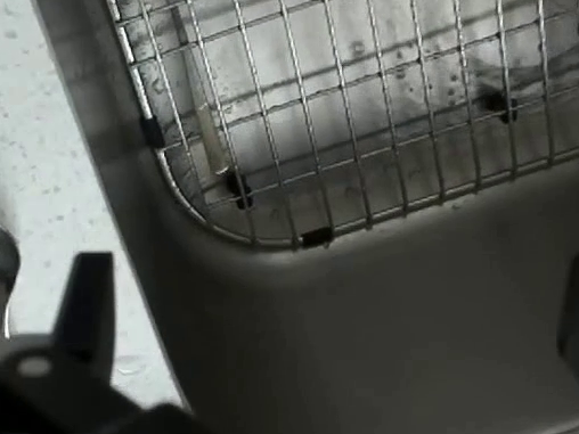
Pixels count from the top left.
please estimate depth for the point at column 135, row 431
[A] 4 inches [B] 8 inches
-> A
Who's closer to the camera, the point at column 125, row 425 or the sink at column 412, row 346?
[A] the sink at column 412, row 346 [B] the point at column 125, row 425
-> B
Which is closest to the camera between the point at column 84, row 359 and the point at column 47, row 24?
[A] the point at column 47, row 24 [B] the point at column 84, row 359
-> B
Taking depth into account, what's the distance between the point at column 135, row 431 and the point at column 328, row 311?
[A] 10 inches [B] 4 inches [C] 6 inches [D] 18 inches
-> D
Tell me if the point at column 112, row 113 is farther away than the point at column 328, row 311.
[A] Yes [B] No
-> B
